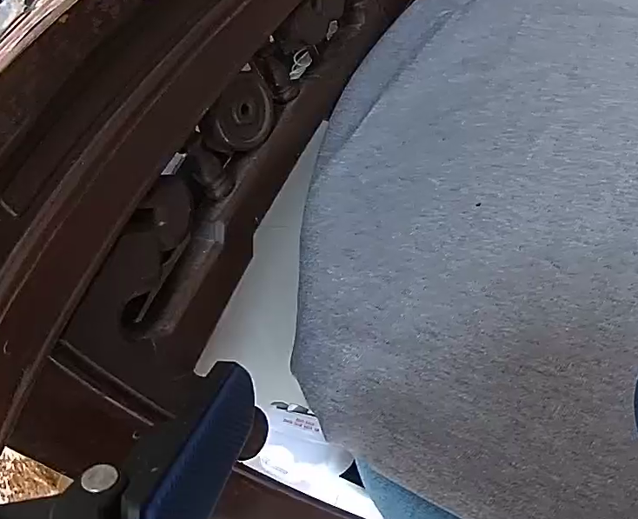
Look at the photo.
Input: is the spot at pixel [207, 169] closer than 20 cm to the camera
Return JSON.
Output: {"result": false}
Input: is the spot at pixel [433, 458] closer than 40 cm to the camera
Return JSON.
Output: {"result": true}
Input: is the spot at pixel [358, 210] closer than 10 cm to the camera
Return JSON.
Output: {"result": false}
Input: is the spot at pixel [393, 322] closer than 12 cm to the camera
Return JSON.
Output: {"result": false}
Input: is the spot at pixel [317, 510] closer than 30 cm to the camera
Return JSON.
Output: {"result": false}
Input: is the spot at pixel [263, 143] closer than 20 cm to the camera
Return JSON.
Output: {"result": false}
